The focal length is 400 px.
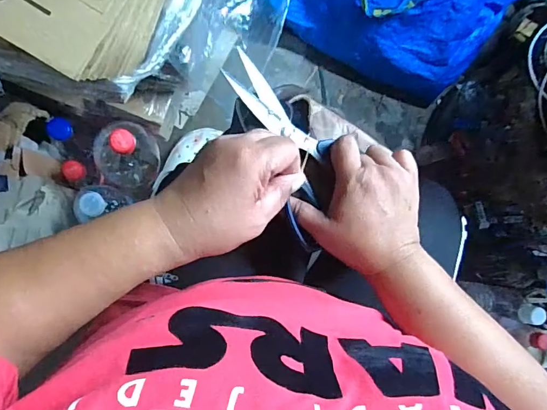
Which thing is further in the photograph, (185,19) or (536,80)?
(536,80)

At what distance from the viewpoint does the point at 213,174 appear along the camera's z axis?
10.66 inches

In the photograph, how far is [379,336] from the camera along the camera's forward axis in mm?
250

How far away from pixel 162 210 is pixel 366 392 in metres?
0.171

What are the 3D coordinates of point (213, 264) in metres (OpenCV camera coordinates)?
(-0.061, 0.062, 0.399)

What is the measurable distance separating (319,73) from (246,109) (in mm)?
582

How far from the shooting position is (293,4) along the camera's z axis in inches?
30.98

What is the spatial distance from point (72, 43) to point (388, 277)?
1.090ft

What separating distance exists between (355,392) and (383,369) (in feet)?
0.080

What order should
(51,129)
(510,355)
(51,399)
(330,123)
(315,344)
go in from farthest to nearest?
1. (51,129)
2. (330,123)
3. (510,355)
4. (315,344)
5. (51,399)

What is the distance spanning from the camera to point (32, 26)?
0.349 metres

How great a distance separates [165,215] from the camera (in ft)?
0.883

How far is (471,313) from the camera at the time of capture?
320 mm

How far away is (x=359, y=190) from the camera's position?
0.338 metres

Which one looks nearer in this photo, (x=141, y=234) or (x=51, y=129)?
(x=141, y=234)

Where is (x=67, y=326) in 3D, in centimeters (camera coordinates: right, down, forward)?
(-13.3, 7.9, 24.8)

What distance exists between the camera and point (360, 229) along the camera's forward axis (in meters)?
0.337

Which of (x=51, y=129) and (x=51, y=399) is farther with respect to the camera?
(x=51, y=129)

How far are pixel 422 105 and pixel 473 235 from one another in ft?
0.975

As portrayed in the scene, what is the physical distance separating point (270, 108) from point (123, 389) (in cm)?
24.9

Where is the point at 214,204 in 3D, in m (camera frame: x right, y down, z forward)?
(-0.039, 0.001, 0.266)

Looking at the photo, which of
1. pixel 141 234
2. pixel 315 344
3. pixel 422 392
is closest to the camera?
pixel 422 392

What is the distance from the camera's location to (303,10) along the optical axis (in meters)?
0.790
